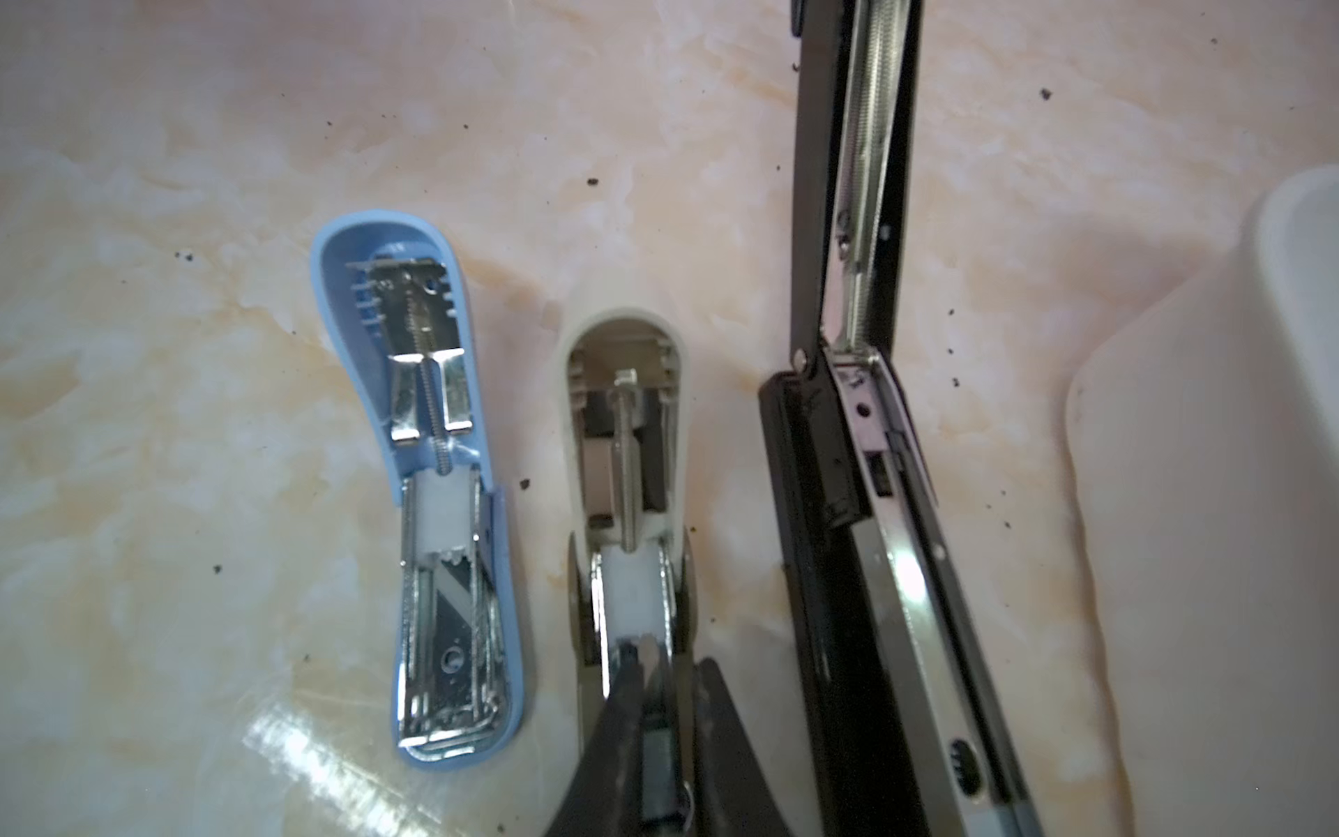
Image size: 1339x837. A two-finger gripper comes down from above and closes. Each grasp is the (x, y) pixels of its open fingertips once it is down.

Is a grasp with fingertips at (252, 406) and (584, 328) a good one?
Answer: Yes

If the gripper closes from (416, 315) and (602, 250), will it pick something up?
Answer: No

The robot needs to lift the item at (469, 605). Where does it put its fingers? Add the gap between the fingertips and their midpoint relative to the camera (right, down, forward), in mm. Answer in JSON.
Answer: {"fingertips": [[316, 406], [536, 342]], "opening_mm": 50, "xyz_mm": [-56, -10, 111]}

